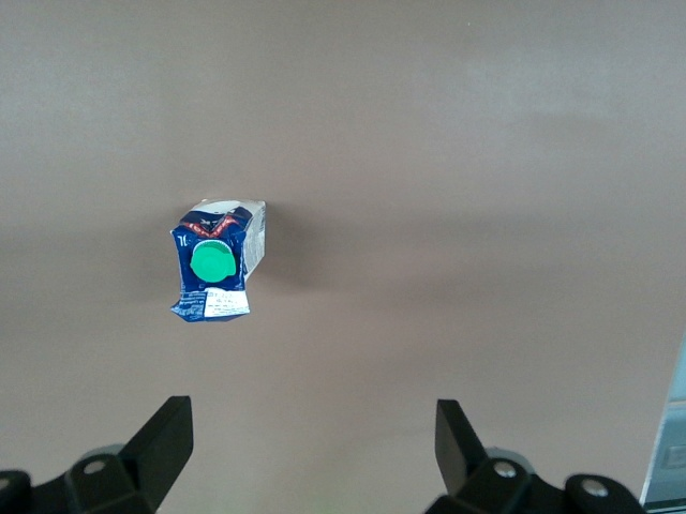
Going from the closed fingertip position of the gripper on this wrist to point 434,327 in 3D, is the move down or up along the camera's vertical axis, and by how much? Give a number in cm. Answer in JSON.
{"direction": "down", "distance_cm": 3.7}

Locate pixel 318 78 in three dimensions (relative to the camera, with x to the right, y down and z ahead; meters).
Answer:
(-0.031, -0.208, 0.477)

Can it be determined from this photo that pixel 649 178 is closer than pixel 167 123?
No

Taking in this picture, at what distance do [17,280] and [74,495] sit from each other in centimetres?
51.6

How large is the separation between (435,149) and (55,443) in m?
0.64

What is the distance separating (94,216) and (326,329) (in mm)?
316

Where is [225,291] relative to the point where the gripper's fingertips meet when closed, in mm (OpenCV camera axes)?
(-85, -33, 168)

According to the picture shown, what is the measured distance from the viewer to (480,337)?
1.965 ft

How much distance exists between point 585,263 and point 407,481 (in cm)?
42.9

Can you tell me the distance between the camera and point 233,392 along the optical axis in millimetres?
571

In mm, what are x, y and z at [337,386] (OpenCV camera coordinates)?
(-12, 181, 590)

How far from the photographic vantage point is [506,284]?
581mm

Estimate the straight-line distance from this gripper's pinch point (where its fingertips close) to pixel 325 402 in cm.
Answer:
45.5

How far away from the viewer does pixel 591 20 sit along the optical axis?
0.50 meters

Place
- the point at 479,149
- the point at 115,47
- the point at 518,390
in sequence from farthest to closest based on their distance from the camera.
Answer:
the point at 518,390
the point at 479,149
the point at 115,47

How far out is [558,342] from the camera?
619 mm

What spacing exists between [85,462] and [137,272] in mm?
443

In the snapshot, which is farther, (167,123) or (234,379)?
(234,379)

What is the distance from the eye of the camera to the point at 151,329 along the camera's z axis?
0.53 metres

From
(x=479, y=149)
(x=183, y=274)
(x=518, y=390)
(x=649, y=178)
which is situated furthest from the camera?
(x=518, y=390)

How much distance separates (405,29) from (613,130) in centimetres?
30.6

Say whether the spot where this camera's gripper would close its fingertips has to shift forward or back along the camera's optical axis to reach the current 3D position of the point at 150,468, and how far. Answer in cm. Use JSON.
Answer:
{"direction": "back", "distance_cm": 4.6}

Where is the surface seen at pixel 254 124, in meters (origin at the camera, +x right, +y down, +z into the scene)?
(-0.106, -0.156, 0.482)

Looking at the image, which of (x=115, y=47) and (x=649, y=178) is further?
(x=649, y=178)

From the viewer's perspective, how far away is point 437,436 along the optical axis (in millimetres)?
144

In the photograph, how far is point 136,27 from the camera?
1.443 feet

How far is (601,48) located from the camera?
1.675ft
